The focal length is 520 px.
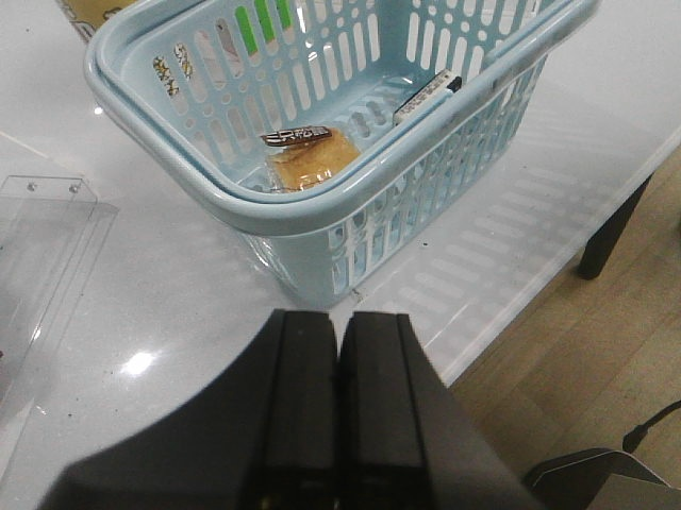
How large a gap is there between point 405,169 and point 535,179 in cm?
24.7

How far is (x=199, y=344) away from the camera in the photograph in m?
0.424

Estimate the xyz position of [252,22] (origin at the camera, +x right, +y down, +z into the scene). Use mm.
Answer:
(-71, -167, 419)

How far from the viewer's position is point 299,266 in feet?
1.151

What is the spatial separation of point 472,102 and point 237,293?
0.256 metres

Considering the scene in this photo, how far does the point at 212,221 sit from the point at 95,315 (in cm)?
12.7

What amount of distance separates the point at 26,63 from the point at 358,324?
70.5 centimetres

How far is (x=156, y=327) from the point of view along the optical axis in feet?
1.429

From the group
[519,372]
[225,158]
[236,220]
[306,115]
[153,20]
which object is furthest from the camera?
[519,372]

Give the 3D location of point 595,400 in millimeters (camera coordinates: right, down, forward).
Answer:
(546, 363, 1132)

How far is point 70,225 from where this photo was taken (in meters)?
0.502

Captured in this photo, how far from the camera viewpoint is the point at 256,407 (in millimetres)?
78

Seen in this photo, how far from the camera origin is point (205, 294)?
1.469 feet

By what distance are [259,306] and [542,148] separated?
0.304m

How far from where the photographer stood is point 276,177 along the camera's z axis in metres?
0.435

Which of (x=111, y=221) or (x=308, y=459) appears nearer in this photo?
(x=308, y=459)

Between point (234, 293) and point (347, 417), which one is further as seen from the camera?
point (234, 293)

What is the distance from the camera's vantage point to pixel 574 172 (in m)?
0.483

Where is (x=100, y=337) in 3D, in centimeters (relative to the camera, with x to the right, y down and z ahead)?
(-20.0, 8.8, 43.5)

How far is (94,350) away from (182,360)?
0.077 meters

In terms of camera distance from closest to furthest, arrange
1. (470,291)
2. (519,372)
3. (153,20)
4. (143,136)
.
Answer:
(143,136), (153,20), (470,291), (519,372)

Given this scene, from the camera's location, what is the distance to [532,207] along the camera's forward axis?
0.466 metres

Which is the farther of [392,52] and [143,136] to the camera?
[392,52]
